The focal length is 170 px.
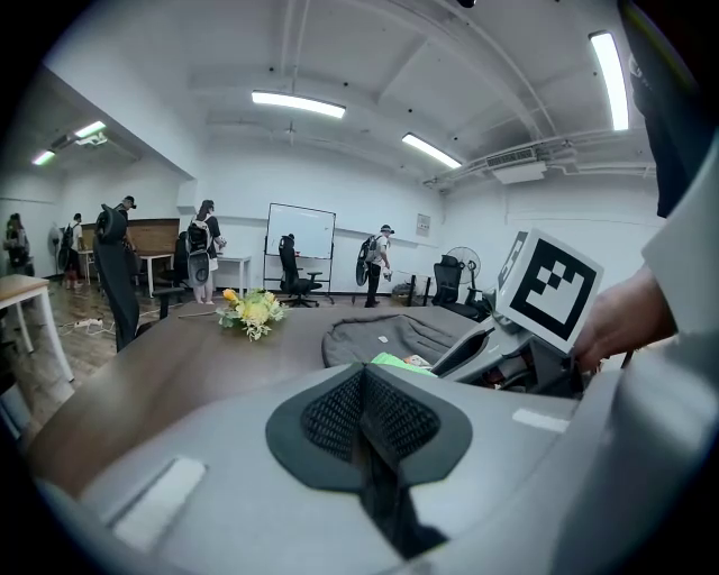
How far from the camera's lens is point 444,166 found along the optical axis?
3.10 m

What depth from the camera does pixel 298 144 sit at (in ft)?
8.60

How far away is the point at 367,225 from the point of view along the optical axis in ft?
11.47

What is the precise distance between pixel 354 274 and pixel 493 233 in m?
3.12

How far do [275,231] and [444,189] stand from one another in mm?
4240

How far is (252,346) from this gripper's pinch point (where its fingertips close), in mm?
366

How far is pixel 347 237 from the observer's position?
3421 millimetres

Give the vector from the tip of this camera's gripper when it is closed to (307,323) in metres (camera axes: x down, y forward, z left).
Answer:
(0.080, 0.407, 0.181)

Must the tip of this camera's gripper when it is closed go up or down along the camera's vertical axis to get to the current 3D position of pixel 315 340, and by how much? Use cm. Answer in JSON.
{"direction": "down", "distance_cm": 10.1}

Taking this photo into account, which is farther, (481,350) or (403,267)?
(403,267)

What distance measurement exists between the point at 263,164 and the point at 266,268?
1.99 m

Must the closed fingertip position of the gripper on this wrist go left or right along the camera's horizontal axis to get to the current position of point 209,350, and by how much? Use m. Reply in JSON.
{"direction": "left", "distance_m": 0.340}

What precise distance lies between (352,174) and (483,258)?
3.30m

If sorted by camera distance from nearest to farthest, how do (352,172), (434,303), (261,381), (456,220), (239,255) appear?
(261,381) < (434,303) < (239,255) < (352,172) < (456,220)

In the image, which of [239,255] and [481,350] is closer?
[481,350]

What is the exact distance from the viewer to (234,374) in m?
0.24

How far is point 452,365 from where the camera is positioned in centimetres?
18.3

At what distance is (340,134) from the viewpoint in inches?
98.51

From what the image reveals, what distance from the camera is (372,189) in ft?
11.01

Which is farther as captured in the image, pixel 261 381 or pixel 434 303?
pixel 434 303

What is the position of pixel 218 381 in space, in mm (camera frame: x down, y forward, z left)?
(172, 215, 247)

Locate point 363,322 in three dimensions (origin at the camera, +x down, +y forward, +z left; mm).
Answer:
(114, 463, -6)

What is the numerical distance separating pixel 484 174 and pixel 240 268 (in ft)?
16.87

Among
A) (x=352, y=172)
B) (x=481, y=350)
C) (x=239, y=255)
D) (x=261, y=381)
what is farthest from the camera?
(x=352, y=172)

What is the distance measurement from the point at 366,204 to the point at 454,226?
7.532 ft

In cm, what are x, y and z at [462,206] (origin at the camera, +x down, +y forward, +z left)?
(-187.5, 358.5, -247.6)

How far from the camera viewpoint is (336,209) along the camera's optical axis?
319.5 cm
